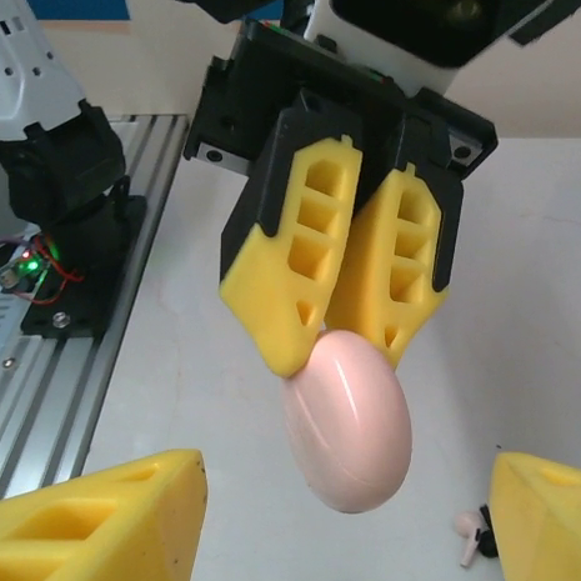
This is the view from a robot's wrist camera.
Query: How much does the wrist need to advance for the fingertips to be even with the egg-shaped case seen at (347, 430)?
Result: roughly 18 mm
